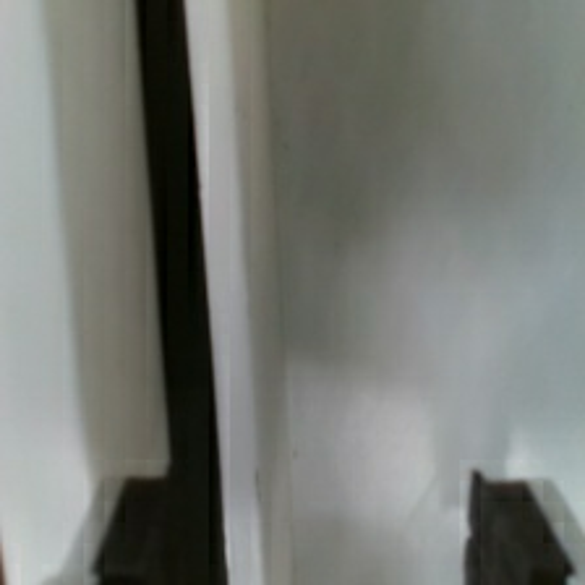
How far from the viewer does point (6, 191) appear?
77 mm

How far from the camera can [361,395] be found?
10.0 centimetres

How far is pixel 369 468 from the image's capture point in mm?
102

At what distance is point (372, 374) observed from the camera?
0.324ft
